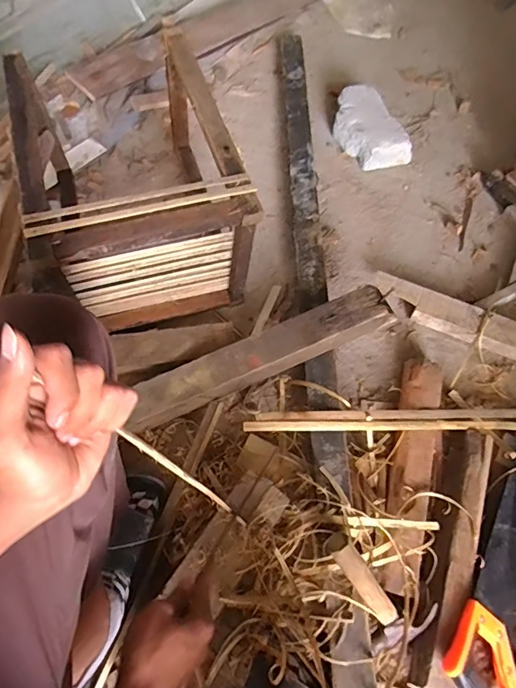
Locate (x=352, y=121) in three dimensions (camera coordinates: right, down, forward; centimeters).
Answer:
(20.9, -49.3, 102.1)

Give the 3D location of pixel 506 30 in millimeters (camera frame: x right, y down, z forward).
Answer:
(680, -855, 1260)

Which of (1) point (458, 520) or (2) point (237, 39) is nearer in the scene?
(1) point (458, 520)

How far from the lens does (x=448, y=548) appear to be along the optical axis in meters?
0.661

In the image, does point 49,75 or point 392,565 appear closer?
point 392,565

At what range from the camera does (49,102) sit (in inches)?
43.95

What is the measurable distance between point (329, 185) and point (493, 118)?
0.486 meters

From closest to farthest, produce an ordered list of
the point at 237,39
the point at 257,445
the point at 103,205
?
the point at 103,205 → the point at 257,445 → the point at 237,39

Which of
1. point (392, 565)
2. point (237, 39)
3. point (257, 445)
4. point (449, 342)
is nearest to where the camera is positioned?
point (392, 565)

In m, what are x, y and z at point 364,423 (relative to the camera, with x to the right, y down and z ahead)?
(0.167, 0.124, 0.724)

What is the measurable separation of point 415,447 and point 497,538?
169 mm

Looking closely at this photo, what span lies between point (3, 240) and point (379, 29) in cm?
115.9

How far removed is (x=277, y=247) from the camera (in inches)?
37.33

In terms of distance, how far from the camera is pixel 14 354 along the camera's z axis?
0.785 feet

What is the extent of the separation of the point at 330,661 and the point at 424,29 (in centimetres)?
150.0

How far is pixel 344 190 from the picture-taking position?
1.022 m

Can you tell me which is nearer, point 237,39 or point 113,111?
point 113,111

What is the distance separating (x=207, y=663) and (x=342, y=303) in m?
0.558

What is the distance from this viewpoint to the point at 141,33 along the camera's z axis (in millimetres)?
1212

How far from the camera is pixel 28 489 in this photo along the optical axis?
0.259 m

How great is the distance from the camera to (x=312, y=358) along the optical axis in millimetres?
776

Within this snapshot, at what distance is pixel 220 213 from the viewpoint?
0.621 m

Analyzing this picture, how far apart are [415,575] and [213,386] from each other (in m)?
0.395
